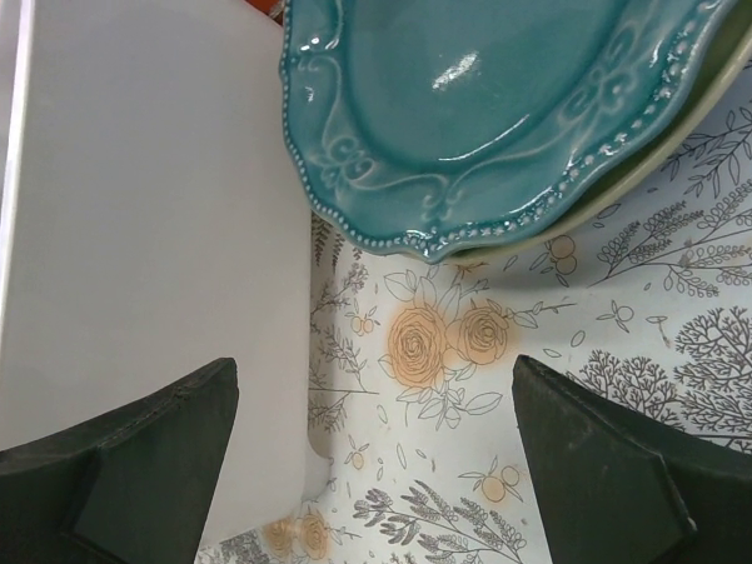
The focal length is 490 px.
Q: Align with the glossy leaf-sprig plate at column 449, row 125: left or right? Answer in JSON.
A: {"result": "right"}
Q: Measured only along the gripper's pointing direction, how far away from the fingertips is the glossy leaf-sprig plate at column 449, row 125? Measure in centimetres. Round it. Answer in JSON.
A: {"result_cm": 8}
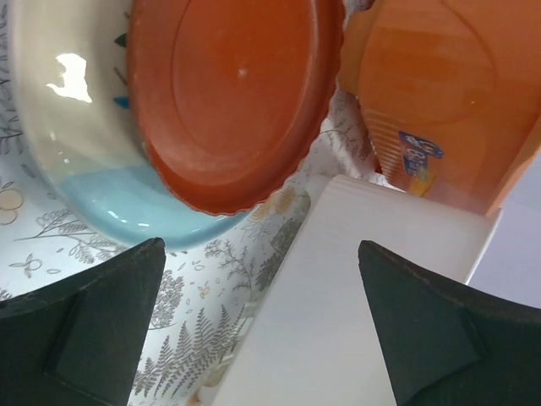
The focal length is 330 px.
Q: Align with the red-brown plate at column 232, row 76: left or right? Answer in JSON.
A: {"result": "left"}
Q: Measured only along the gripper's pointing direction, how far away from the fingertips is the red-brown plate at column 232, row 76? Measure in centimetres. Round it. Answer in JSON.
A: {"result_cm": 10}
